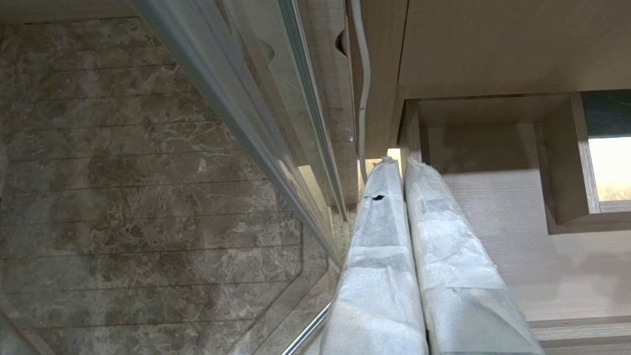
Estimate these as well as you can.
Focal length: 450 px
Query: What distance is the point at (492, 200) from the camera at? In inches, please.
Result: 29.5
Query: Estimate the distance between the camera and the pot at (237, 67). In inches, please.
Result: not in this picture
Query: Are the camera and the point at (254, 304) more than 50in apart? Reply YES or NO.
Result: NO
